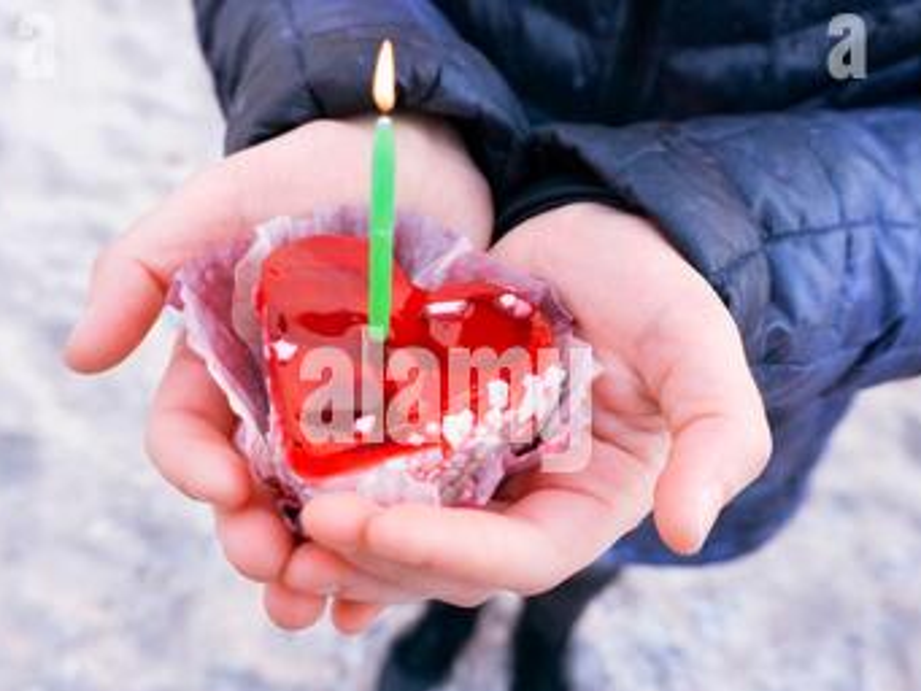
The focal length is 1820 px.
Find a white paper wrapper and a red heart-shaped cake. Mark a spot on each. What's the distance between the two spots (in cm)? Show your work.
White paper wrapper: pixel (401, 473), depth ≈ 38.0 cm
Red heart-shaped cake: pixel (395, 376), depth ≈ 38.7 cm
Difference in the image plane ≈ 2.1 cm
Depth difference = 38.7 - 38.0 = 0.7 cm
Total distance = √(difference in the image plane² + depth difference²) = √(2.1² + 0.7²) = 2.2 cm
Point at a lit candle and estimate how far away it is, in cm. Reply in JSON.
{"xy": [382, 195], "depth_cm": 36.1}
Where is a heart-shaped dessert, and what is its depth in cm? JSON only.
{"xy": [392, 392], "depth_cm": 38.7}
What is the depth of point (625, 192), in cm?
41.4
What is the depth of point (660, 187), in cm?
41.0
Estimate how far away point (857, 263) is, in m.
0.427
